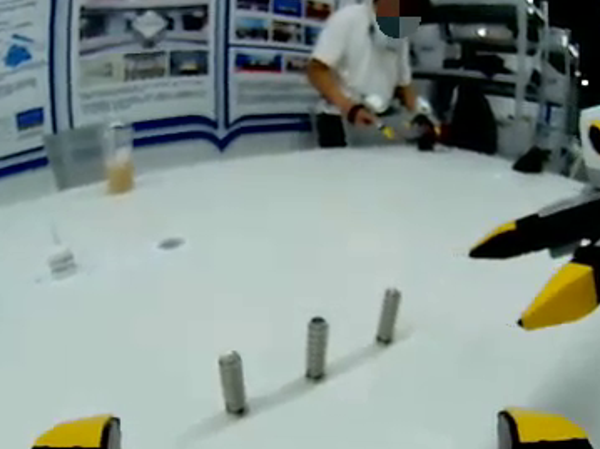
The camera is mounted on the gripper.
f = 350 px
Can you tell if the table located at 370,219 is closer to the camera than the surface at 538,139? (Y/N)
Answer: Y.
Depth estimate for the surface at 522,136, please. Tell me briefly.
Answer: Roughly 2.02 meters.
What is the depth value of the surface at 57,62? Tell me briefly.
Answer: Depth: 1.51 meters.
